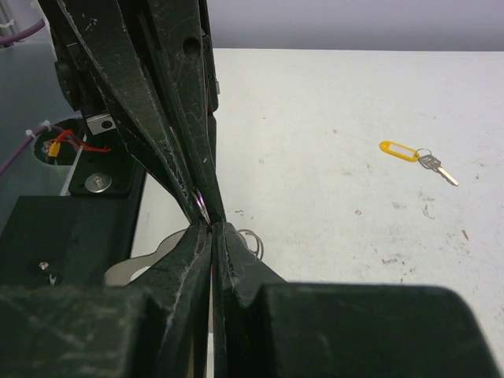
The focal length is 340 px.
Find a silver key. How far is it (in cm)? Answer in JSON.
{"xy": [428, 161], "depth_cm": 42.8}
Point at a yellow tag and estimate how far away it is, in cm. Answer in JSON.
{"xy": [398, 150], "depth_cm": 44.1}
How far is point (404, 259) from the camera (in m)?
0.34
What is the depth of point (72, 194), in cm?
38.5
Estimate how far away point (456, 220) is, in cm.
36.8
